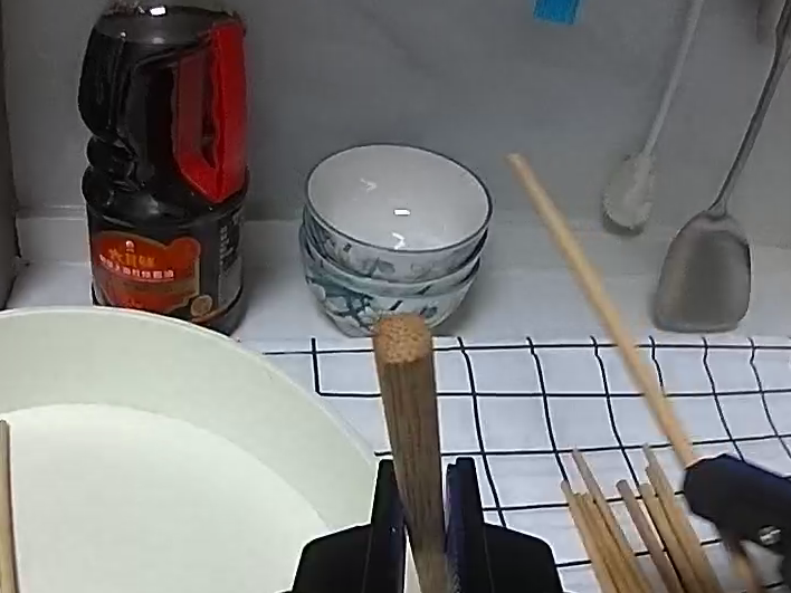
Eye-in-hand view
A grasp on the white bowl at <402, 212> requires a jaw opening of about 11.0 centimetres.
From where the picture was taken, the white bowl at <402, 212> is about 41.9 centimetres away.
